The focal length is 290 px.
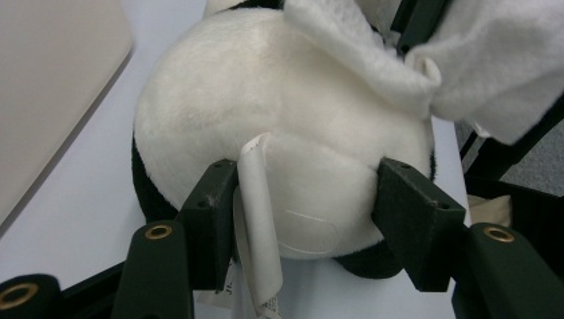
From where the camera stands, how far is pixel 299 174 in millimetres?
90

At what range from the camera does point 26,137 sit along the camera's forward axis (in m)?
0.185

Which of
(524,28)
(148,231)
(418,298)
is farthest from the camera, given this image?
(418,298)

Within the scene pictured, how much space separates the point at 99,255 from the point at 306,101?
0.168 meters

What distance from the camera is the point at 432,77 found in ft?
0.330

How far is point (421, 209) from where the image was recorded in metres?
0.072

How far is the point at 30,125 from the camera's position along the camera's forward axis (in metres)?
0.185

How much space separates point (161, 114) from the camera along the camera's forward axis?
9.9cm

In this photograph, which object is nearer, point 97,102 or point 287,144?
point 287,144

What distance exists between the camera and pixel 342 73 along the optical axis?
0.103 m

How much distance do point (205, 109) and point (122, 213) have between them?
0.476 ft

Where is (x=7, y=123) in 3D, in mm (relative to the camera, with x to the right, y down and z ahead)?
(-162, -21, 171)

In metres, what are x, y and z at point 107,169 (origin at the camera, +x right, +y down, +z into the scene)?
(-0.129, 0.007, 0.215)

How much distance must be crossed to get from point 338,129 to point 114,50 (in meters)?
0.237

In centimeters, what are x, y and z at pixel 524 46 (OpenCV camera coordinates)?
(7.5, -3.5, 8.9)

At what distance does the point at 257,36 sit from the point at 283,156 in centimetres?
4.2

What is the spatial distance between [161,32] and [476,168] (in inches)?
20.34

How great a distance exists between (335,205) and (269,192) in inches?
0.83

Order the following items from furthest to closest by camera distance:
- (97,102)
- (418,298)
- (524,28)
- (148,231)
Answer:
(97,102)
(418,298)
(524,28)
(148,231)

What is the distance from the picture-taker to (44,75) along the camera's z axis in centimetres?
18.7

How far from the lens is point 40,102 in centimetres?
18.9

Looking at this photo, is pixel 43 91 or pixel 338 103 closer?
pixel 338 103

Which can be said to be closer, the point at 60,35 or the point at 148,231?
the point at 148,231
